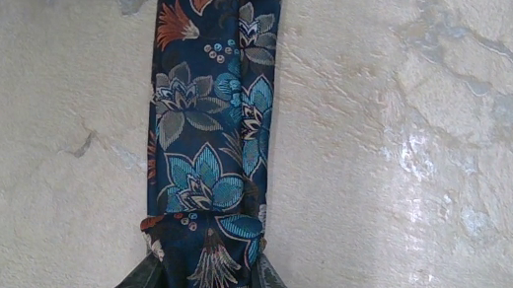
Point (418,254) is 0 millimetres above the table.
